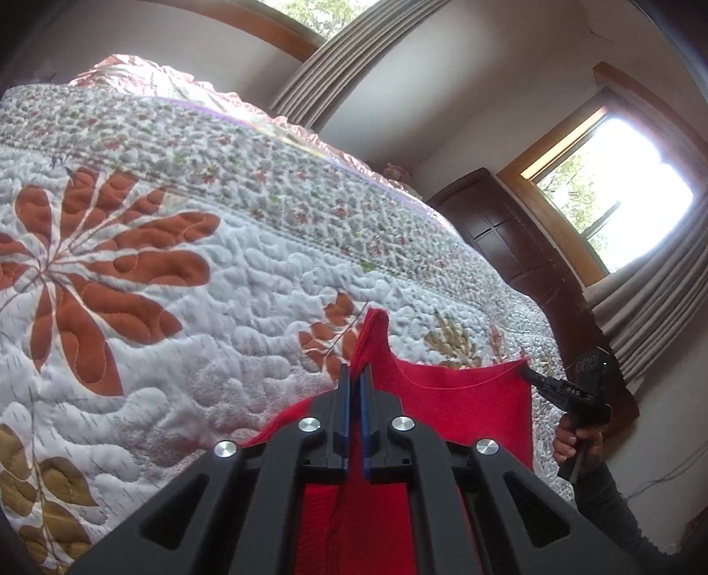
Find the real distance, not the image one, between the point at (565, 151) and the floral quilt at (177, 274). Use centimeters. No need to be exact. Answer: 223 centimeters
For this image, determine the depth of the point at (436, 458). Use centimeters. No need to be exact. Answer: 6 centimeters
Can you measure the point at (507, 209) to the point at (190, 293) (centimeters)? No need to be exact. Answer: 175 centimeters
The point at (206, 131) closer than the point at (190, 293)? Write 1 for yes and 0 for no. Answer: 0
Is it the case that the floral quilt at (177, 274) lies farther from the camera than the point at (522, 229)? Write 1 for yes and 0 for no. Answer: 0
